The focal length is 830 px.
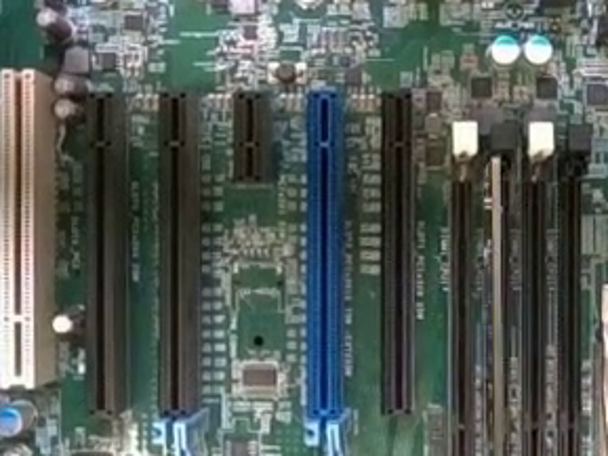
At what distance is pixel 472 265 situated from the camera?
232 mm

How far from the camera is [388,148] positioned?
0.23m

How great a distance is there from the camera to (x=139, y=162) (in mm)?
247

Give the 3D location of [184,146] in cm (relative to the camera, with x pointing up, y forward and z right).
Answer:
(2.2, 23.5, -3.2)

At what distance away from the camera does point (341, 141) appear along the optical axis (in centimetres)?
23.6

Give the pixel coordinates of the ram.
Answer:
[499, 366]

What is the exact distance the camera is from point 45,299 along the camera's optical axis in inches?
9.44

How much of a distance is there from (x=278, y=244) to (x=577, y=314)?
0.09 meters

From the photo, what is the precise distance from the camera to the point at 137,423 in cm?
24.5

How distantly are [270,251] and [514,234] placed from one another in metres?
0.07

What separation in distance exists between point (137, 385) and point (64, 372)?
0.069ft

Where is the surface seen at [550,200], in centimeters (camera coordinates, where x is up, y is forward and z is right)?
(0.8, 22.8, 7.0)

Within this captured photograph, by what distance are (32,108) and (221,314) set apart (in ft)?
0.25

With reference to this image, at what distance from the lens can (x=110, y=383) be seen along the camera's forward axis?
0.774 ft

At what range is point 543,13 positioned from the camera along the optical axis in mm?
233

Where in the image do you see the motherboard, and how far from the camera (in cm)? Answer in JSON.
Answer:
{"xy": [266, 366], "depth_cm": 24.0}
